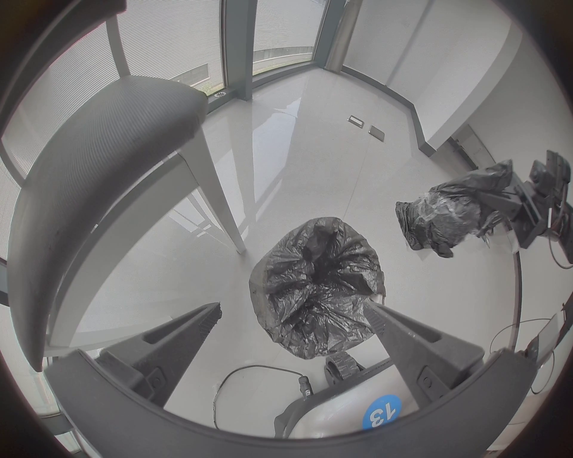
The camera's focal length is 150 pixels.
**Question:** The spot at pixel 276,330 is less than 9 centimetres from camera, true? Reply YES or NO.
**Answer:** NO.

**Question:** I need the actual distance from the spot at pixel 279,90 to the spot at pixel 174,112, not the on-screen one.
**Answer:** 1.274 metres.

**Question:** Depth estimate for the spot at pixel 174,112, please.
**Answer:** 0.069 metres.

